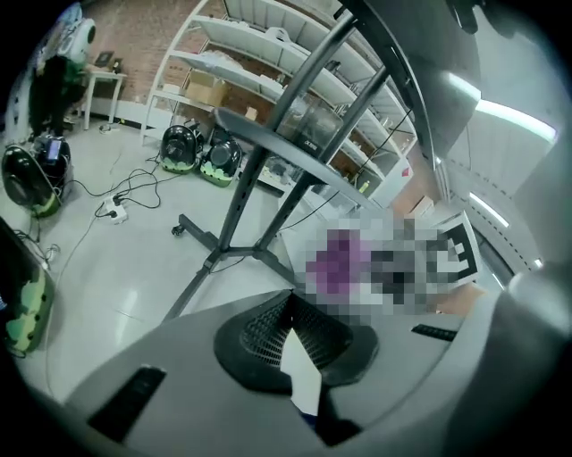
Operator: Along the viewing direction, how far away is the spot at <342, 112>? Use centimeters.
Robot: 151.5 centimeters
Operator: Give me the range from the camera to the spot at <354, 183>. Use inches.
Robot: 86.3 inches
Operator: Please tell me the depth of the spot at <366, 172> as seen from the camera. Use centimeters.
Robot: 200.8 centimeters
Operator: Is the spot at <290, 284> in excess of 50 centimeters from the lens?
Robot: yes
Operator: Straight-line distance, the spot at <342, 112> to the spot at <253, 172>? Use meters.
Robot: 2.040 meters
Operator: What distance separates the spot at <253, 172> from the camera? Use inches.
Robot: 14.4 inches
